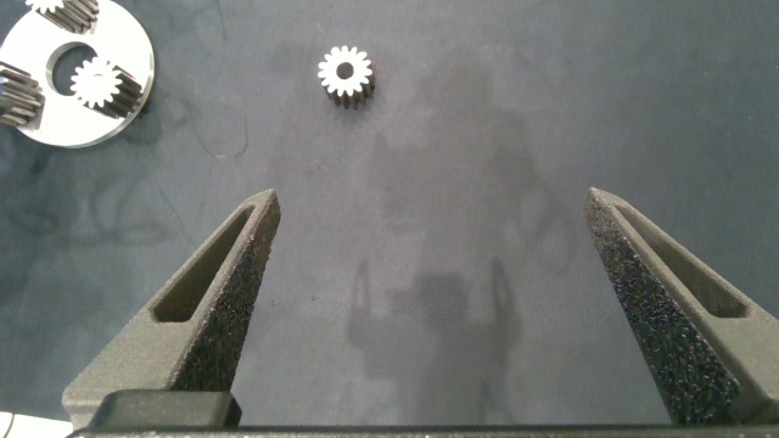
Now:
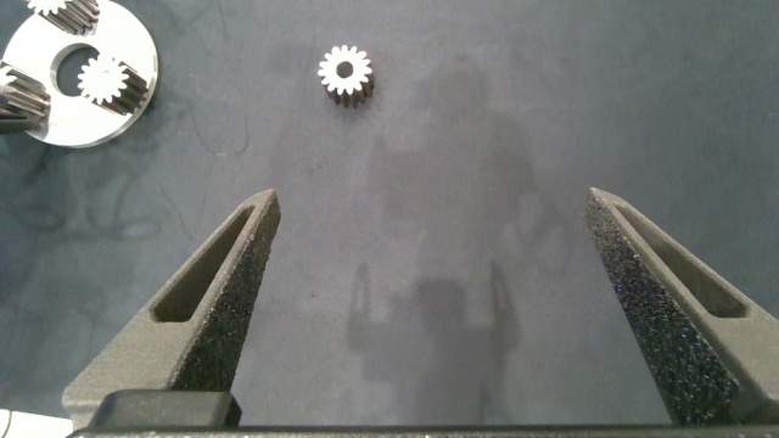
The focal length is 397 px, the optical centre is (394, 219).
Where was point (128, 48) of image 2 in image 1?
[124, 48]
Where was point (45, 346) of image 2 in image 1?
[45, 349]
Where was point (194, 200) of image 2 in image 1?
[193, 202]
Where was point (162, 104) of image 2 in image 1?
[158, 106]
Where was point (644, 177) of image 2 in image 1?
[647, 179]
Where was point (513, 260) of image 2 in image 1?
[514, 264]
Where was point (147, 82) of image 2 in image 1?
[142, 85]
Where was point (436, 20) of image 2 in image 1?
[437, 19]
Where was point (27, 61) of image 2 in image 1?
[22, 59]
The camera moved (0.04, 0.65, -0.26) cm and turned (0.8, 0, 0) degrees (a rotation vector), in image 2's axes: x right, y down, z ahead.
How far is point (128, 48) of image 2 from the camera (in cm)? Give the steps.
Match in image 1: (124, 48)
Lens distortion: small
Without the rotation = (124, 48) rotated by (-0.8, 0, 0) degrees = (126, 55)
Parallax in y = 55 − 48 = 7 px, too small to triangulate
Depth by eye ≈ 34.8 cm
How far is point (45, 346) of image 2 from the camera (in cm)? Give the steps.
Match in image 1: (45, 349)
Lens distortion: small
Without the rotation = (45, 349) rotated by (-0.8, 0, 0) degrees = (43, 355)
Parallax in y = 355 − 346 = 9 px, too small to triangulate
Depth by eye ≈ 32.5 cm
